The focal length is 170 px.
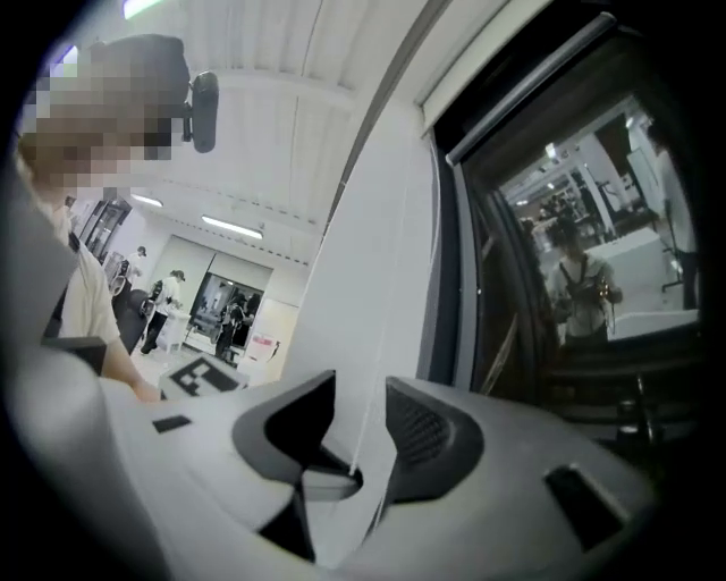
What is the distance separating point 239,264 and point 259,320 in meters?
1.552

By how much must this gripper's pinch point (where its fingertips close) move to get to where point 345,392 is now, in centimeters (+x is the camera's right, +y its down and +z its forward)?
(-2.0, 10.4, 12.6)

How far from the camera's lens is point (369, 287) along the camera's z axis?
286 mm

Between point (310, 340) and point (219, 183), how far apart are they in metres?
2.895

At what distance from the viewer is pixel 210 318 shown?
3.089 metres

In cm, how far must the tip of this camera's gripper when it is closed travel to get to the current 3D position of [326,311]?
15.2

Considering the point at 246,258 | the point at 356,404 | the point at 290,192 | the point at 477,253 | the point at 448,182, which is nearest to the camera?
the point at 356,404

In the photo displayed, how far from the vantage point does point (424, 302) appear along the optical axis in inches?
12.92

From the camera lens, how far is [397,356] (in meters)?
0.279

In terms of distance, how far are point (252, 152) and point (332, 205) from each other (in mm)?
1066

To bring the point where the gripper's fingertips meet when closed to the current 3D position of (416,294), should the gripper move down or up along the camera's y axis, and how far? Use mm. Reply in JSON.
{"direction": "up", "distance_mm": 41}

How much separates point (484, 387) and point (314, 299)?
0.292 meters

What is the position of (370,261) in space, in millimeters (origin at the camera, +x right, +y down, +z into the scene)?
(12, -47, 297)

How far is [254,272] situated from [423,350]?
4.363 meters

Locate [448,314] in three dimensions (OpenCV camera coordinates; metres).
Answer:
(0.163, 0.051, 0.303)

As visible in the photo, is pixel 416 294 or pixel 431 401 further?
pixel 416 294

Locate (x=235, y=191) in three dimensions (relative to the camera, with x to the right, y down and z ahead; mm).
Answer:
(-1810, -1373, 1880)

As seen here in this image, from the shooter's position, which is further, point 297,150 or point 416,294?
point 297,150

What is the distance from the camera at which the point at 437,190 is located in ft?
1.339

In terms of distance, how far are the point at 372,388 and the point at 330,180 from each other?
189.8 centimetres

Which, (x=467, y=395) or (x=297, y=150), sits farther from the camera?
(x=297, y=150)

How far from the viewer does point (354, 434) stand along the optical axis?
221 millimetres

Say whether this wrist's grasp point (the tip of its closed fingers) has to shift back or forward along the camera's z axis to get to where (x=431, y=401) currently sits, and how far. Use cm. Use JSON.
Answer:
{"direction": "back", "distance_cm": 4.1}

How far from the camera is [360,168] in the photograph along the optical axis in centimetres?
34.2

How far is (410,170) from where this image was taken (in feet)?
1.365

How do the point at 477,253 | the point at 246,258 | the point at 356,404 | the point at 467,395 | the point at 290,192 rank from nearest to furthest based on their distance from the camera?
the point at 467,395, the point at 356,404, the point at 477,253, the point at 290,192, the point at 246,258

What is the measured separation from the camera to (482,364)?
22.1cm
